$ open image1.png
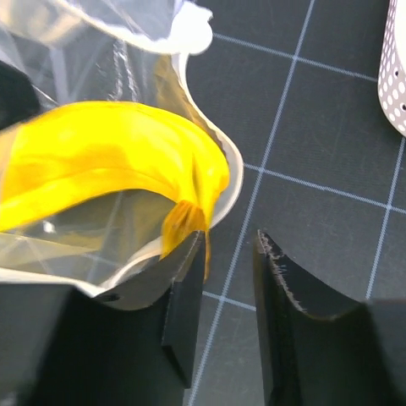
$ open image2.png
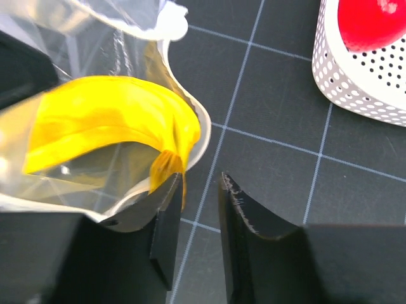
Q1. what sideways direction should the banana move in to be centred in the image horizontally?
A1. right

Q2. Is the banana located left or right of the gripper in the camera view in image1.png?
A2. left

